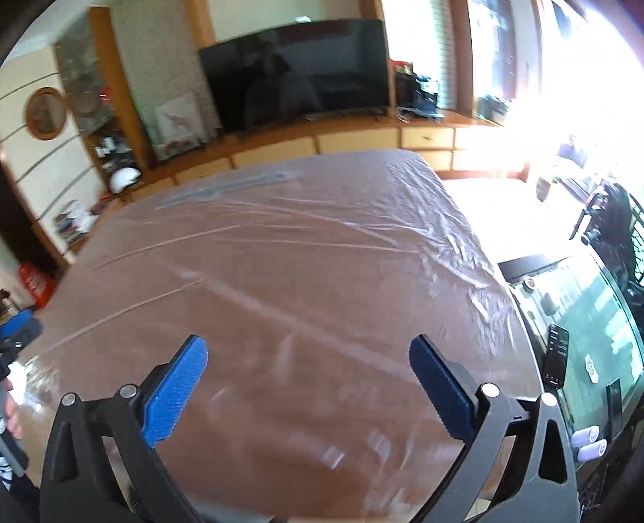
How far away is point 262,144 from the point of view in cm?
130.3

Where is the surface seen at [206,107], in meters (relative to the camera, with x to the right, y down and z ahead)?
(-0.783, -1.213, 1.427)

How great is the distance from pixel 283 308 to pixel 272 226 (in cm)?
10.2

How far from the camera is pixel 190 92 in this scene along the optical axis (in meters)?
1.317

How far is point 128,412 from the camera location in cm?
5.0

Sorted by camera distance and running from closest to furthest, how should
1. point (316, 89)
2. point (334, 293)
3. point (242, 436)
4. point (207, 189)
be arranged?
point (242, 436) → point (334, 293) → point (207, 189) → point (316, 89)

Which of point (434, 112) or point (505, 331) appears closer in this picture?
point (505, 331)

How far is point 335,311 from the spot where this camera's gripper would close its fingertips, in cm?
4.7

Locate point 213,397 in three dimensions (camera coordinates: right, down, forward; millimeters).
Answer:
(-66, 85, 141)

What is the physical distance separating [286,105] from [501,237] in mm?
1529

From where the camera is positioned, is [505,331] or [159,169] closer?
[505,331]

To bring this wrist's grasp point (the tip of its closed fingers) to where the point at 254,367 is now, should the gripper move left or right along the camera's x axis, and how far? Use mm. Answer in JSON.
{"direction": "left", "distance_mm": 39}

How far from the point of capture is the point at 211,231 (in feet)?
0.869

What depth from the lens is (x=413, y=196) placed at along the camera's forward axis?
252 millimetres

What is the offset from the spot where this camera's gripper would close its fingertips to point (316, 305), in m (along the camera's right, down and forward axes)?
(0.002, -0.011, 0.050)

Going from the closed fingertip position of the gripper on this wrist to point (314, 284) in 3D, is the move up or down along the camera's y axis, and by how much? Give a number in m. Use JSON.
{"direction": "up", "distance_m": 0.026}

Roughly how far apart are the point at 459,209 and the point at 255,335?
23.6 cm

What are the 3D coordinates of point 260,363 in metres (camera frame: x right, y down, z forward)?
(-0.034, 0.062, 0.155)

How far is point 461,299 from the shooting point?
0.526 feet

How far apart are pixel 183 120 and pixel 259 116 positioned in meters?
0.650

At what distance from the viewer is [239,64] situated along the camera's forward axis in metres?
1.044

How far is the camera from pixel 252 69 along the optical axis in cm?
108.6

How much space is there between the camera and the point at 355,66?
110.8cm

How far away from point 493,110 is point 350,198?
2.030 metres

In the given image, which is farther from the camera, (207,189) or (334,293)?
(207,189)

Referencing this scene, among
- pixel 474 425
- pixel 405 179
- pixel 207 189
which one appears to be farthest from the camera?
pixel 207 189

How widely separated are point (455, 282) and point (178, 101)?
6.766ft
